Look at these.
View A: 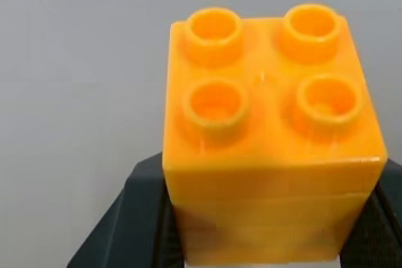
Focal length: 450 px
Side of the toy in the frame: right.
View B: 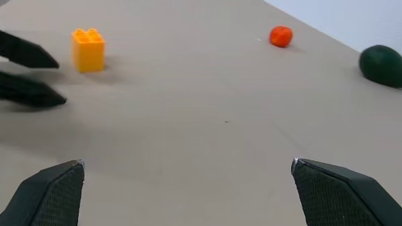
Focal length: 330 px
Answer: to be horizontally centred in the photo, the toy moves right.
